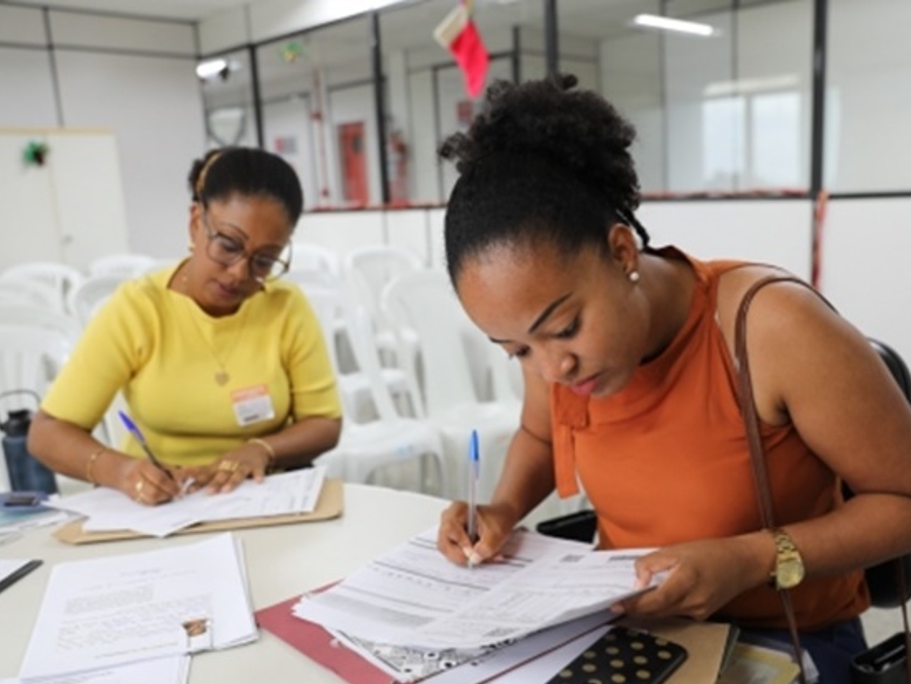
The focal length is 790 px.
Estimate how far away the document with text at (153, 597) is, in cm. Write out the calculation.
Edge pixels: (21, 668), (256, 624)
Real size ≈ 31.6 cm
Apparent size = √((256 − 21)² + (668 − 624)²) = 239 px
Distance = focal length × real size / apparent size = 790 × 31.6 / 239 = 104.5 cm
